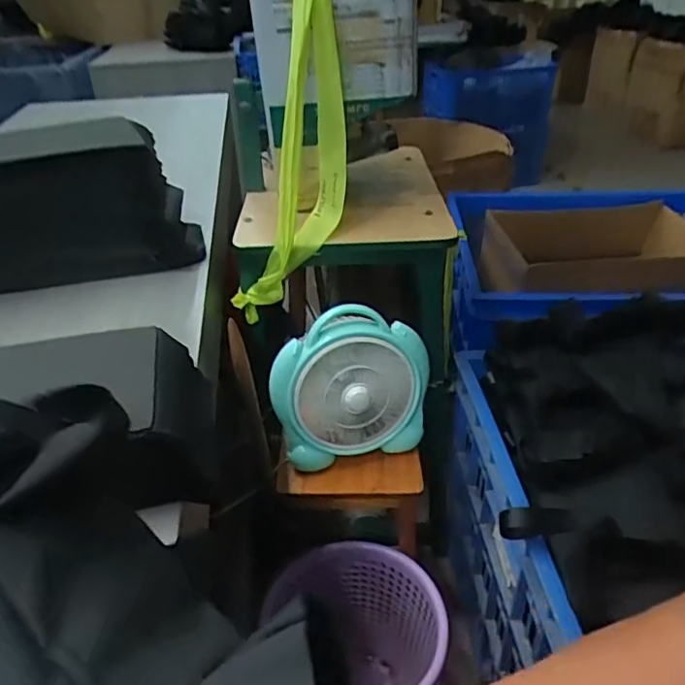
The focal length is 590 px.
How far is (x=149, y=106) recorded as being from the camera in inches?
64.75

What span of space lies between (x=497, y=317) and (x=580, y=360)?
39.2cm

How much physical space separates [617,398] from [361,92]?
0.54m

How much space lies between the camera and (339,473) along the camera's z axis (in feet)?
2.96

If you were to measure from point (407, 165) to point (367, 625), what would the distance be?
847 millimetres

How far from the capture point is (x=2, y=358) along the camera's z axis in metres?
0.55

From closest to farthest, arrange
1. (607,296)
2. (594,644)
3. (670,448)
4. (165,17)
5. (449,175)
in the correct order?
(594,644) → (670,448) → (607,296) → (449,175) → (165,17)

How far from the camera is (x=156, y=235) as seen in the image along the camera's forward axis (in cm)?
78.7

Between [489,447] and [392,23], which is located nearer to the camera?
[392,23]

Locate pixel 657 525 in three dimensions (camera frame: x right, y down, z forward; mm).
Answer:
(343, 199, 643)

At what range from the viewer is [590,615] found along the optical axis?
0.61 m

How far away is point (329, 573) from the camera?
38.56 inches

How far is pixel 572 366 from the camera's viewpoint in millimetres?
838

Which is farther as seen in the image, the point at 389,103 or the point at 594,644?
the point at 389,103

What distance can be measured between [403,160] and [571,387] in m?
0.53

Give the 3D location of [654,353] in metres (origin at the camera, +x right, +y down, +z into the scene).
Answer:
(0.413, 0.015, 0.783)

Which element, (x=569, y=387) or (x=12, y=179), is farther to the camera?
(x=569, y=387)

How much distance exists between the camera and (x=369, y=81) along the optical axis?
84.2 cm

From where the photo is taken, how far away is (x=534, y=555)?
73.3 centimetres

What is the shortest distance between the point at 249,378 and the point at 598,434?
443 mm

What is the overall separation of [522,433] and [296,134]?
1.776 ft

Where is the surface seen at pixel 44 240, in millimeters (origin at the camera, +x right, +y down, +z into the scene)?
(-387, -133, 767)

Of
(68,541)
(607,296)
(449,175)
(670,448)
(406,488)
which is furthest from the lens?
(449,175)
